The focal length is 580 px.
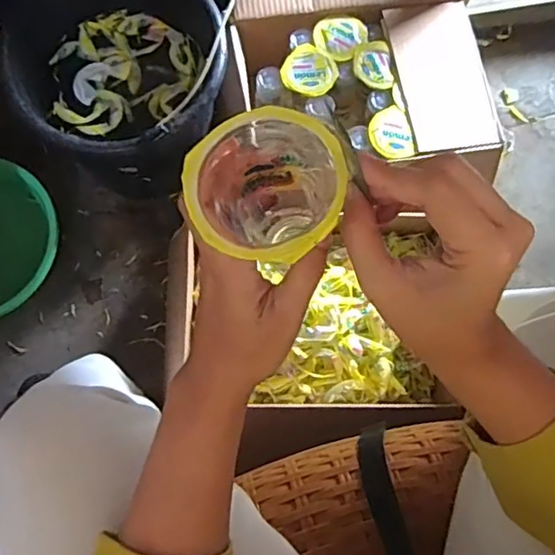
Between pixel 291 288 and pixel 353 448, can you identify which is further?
pixel 353 448

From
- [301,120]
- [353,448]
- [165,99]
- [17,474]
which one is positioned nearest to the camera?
[301,120]

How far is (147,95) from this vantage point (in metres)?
0.764

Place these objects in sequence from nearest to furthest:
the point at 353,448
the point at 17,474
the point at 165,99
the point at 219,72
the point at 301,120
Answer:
the point at 301,120 → the point at 17,474 → the point at 353,448 → the point at 219,72 → the point at 165,99

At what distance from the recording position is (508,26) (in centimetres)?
94.2

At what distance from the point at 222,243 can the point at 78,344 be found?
60.9 centimetres

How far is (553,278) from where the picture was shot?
2.845 ft

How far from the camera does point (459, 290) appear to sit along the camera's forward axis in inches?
9.81

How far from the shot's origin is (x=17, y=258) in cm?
79.0

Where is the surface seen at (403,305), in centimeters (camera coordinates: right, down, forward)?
(5.8, 1.3, 26.6)

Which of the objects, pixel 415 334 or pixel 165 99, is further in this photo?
pixel 165 99

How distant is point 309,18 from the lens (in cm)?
81.5

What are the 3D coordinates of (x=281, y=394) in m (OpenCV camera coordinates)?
(0.005, 0.149, 0.731)

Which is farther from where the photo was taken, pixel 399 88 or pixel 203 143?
pixel 399 88

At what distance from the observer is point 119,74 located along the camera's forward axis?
76.2cm

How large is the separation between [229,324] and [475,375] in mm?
125

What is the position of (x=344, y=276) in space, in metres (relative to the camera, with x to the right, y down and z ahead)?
(0.086, -0.002, 0.735)

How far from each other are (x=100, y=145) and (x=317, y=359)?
366 mm

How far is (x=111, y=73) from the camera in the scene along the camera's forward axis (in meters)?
0.763

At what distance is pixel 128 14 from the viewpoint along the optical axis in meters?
0.794

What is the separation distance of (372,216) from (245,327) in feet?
0.275

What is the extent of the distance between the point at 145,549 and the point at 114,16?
718 mm

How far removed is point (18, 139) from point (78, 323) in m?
0.277
